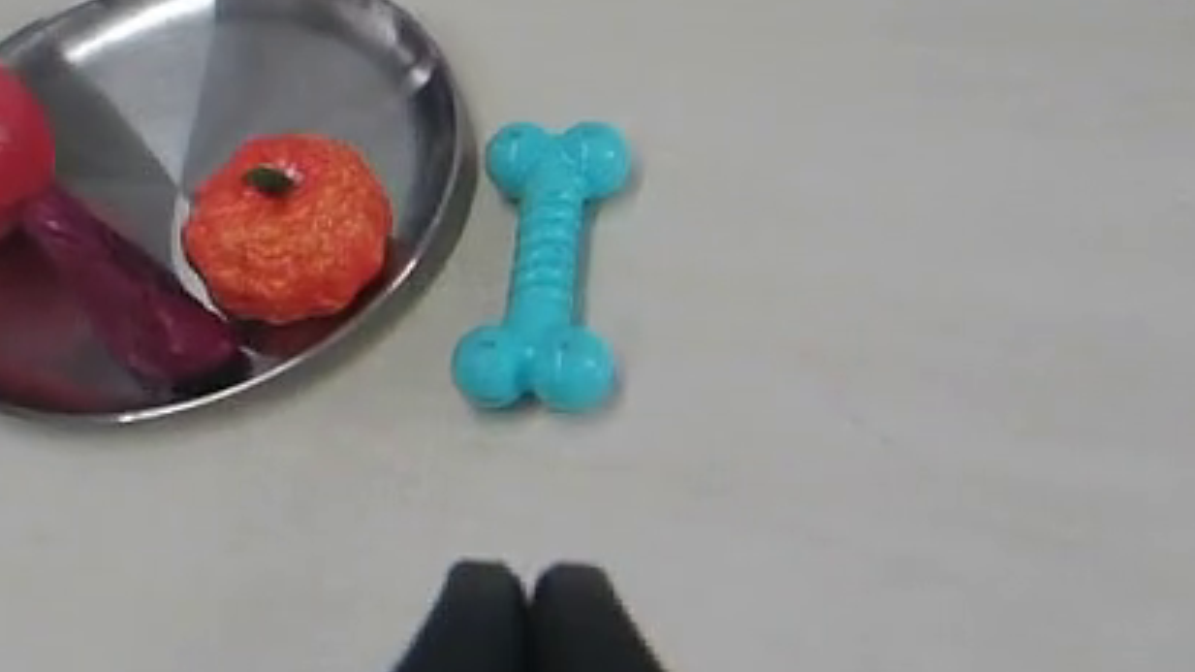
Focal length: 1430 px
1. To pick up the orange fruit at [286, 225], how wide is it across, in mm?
82 millimetres.
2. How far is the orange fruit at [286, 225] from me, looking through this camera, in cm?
54.2 centimetres.
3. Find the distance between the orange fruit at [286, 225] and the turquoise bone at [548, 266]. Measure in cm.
10.0 centimetres.
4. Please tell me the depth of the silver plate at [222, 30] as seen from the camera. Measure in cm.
68.6 centimetres.
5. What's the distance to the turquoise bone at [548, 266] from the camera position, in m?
0.545 metres.
